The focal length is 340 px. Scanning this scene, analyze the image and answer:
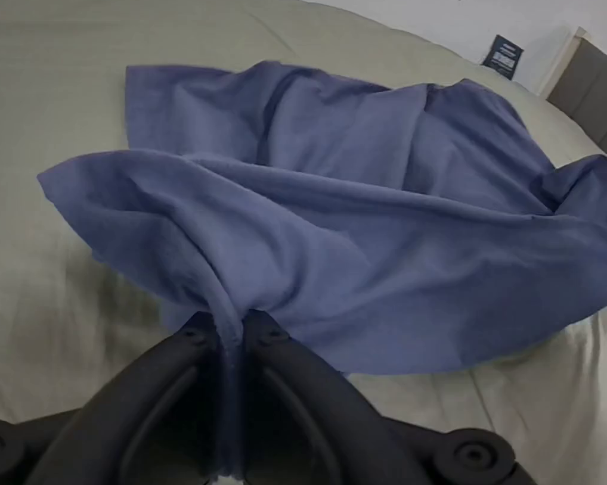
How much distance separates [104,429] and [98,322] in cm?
11.4

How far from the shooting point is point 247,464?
0.093 metres

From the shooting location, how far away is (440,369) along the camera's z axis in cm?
17.7

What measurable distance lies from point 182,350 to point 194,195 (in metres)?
0.056

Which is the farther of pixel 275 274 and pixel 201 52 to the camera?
pixel 201 52

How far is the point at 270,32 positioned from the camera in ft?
1.441

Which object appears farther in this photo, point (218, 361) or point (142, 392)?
point (218, 361)

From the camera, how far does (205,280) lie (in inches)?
4.25

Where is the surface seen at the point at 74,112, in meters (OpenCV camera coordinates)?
(-0.179, -0.098, 0.209)

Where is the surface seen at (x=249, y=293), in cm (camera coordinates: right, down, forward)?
(-1.8, 1.8, 11.5)

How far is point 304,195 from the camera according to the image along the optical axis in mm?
164

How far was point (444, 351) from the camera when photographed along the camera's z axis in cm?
17.7

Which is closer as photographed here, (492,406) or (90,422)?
(90,422)

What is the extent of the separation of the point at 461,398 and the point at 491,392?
1.26 inches

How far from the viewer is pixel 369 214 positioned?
17.2 centimetres

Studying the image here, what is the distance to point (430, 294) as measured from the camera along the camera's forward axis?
173mm

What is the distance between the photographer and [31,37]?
0.239 meters

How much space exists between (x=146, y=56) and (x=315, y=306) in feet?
1.028

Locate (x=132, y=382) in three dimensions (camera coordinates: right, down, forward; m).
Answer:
(-0.038, 0.035, 0.069)

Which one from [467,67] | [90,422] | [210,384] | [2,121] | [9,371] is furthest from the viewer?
[467,67]

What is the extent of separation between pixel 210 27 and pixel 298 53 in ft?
0.428

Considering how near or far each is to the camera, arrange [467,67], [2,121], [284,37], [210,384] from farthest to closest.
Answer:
[467,67], [284,37], [2,121], [210,384]

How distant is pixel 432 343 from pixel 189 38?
406mm
